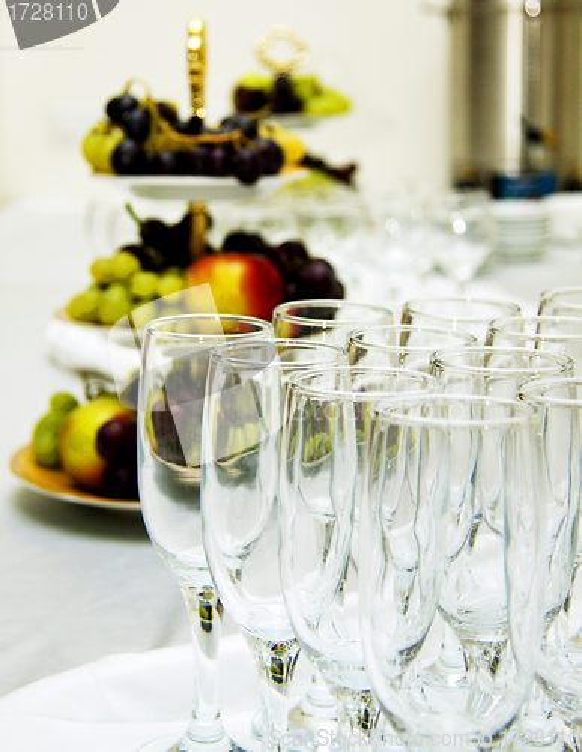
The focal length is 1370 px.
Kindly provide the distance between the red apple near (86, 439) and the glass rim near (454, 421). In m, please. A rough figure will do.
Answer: Roughly 0.41 metres
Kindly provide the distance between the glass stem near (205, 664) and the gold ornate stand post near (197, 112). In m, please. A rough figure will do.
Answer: Roughly 0.52 metres
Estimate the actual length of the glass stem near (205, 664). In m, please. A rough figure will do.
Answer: Roughly 0.07 metres
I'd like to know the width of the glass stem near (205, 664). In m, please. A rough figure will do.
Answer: Roughly 0.01 metres
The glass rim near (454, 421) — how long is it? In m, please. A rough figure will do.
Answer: Roughly 0.06 metres
